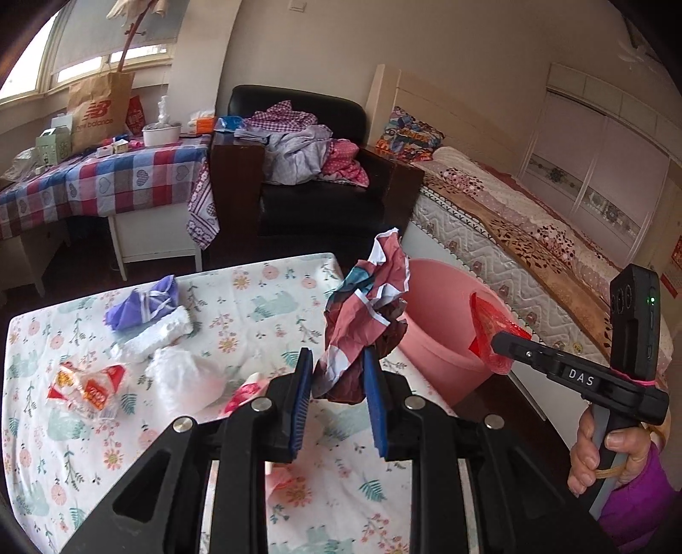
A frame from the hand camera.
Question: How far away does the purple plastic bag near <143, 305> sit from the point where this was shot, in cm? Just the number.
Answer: 22.8

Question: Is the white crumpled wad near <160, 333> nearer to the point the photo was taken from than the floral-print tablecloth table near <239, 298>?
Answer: yes

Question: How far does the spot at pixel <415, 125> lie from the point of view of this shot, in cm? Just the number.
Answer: 136.6

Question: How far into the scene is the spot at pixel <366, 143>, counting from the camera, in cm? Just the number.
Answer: 145.2

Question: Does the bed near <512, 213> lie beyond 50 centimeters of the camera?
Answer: yes

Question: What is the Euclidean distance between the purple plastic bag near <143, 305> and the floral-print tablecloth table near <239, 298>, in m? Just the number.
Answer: 0.120

